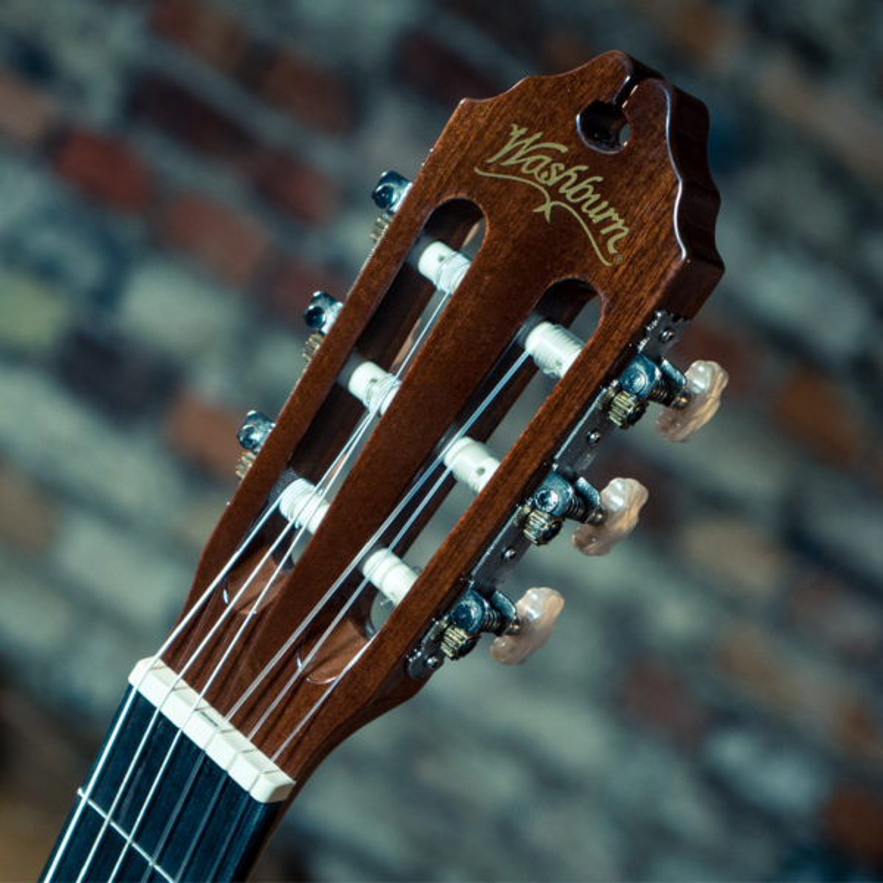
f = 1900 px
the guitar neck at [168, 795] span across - 2.1 inches
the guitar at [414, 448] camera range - 19.2 inches
